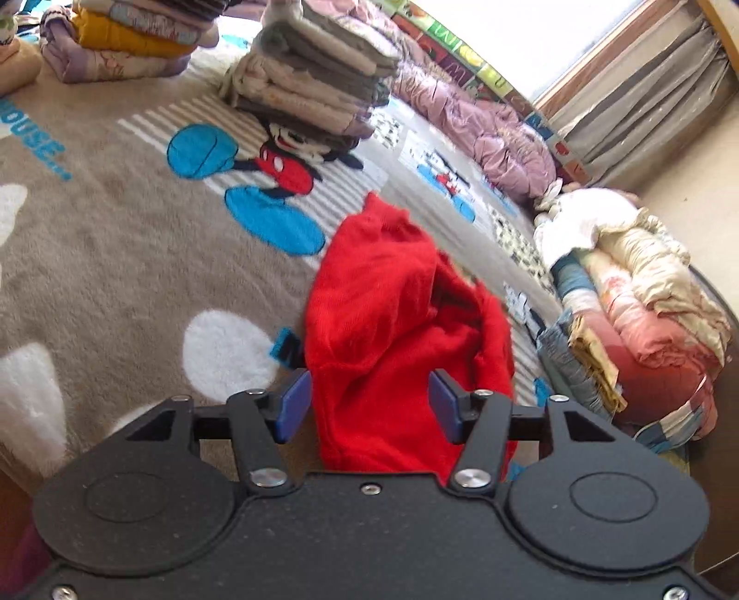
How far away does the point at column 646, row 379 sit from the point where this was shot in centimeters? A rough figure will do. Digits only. 61
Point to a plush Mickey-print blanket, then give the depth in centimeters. column 116, row 240, 20 cm
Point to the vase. not visible
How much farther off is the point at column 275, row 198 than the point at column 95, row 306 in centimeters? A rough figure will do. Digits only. 18
